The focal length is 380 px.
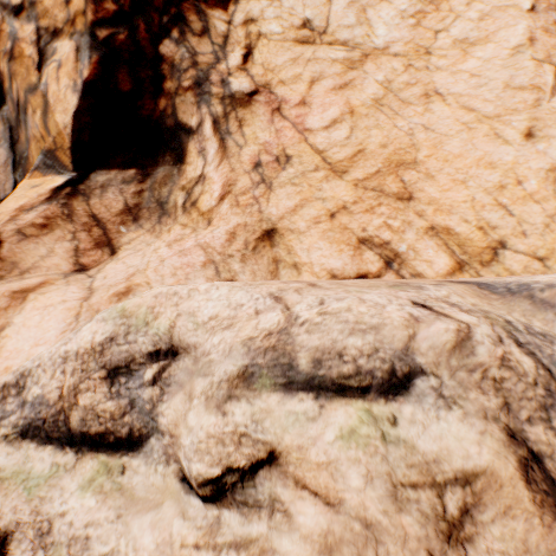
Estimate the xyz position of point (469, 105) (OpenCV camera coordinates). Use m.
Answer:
(4.58, -4.18, 9.32)

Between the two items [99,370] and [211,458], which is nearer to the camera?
[211,458]

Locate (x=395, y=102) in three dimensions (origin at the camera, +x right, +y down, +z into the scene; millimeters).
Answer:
(3021, -4575, 9867)

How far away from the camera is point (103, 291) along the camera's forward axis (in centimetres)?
708

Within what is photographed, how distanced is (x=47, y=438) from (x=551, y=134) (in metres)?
10.7

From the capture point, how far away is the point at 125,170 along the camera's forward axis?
401 inches

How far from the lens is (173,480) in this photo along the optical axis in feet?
12.1

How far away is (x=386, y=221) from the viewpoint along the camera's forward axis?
8.22m

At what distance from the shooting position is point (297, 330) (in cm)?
342

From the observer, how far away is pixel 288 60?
34.6 feet

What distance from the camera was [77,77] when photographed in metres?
9.35

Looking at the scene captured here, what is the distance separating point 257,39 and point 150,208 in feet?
19.8

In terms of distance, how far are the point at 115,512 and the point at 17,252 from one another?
612 cm

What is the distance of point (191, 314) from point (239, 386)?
1162mm

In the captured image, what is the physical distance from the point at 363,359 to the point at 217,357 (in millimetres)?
1480

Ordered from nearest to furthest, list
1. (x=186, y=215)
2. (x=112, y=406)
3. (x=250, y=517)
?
1. (x=250, y=517)
2. (x=112, y=406)
3. (x=186, y=215)

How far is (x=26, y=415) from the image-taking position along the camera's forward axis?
13.7 ft

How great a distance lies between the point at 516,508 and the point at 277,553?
65.3 inches

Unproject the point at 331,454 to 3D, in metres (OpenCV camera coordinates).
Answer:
(0.38, 1.27, 2.83)

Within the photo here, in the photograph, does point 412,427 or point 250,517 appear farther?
point 250,517

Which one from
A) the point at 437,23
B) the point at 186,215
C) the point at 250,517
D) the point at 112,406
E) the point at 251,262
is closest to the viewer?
the point at 250,517

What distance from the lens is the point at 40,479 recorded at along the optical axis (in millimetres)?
3926
